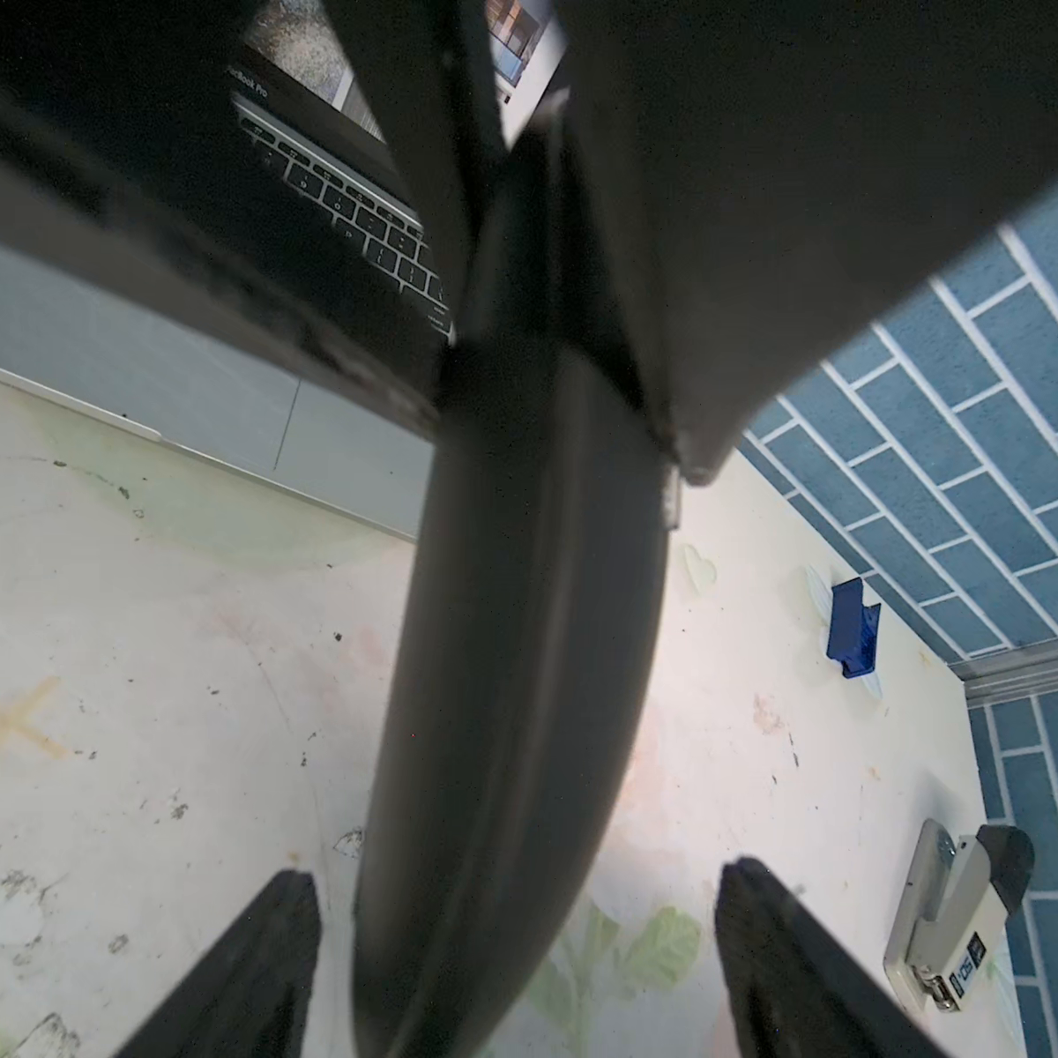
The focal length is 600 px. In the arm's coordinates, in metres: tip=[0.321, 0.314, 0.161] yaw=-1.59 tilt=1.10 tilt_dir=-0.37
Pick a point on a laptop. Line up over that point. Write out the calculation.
Laptop: pixel (303, 112)
Spot straight below the gripper: (260, 897)
Gap right in the picture: about -0.059 m (measured parallel to the ground, though from here the point appears right of the landing spot)
Gap up in the picture: about 0.374 m
Picture right, in the arm's axes = (cos(yaw), sin(yaw)) = (cos(-1.59), sin(-1.59)) = (-0.019, -1.000)
Picture up, in the arm's axes = (-sin(yaw), cos(yaw)) = (1.000, -0.019)
Move = gap right * picture right + gap up * picture up = -0.059 * (-0.019, -1.000) + 0.374 * (1.000, -0.019) = (0.375, 0.052) m
New position = tip + move = (0.321, 0.314) + (0.375, 0.052) = (0.696, 0.366) m
Length of the move = sqrt(0.375^2 + 0.052^2) = 0.379 m
Already lined up (within 0.02 m)? 0.379 >= 0.02, so no
